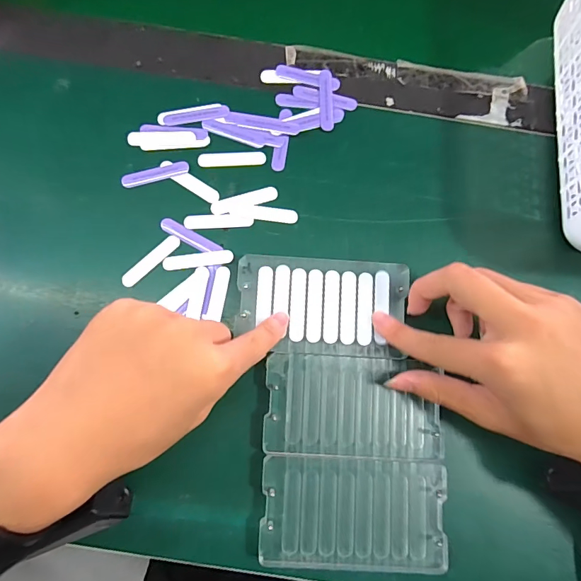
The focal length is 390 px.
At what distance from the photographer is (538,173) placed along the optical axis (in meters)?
0.32

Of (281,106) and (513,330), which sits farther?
(281,106)

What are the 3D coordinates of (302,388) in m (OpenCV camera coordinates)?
(0.008, 0.068, 0.271)

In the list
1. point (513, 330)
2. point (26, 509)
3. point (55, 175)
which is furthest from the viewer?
point (55, 175)

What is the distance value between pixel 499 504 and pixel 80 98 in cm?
42.9

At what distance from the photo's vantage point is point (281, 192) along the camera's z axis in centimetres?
30.3

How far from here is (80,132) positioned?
0.976 ft

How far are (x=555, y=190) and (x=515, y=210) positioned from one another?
35mm

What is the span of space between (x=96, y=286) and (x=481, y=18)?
0.39 metres

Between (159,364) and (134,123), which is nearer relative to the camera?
(159,364)

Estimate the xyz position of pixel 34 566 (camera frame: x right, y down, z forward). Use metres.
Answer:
(-0.528, 0.568, 0.780)

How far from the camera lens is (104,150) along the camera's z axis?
0.30 metres

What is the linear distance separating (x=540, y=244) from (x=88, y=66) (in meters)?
0.38

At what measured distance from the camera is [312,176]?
30.7cm

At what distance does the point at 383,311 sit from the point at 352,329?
2.6 cm

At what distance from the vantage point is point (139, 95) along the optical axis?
1.002 feet

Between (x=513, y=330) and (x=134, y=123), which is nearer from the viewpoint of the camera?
(x=513, y=330)

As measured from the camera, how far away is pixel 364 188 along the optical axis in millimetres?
308

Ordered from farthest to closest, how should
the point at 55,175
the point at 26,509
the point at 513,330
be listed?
the point at 55,175 → the point at 513,330 → the point at 26,509

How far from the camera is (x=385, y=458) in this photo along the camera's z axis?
0.874 feet

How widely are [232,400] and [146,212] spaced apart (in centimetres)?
15.3

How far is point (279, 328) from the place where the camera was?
26.7 cm

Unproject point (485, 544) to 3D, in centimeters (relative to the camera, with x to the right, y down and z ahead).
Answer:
(13.3, 17.4, 27.4)
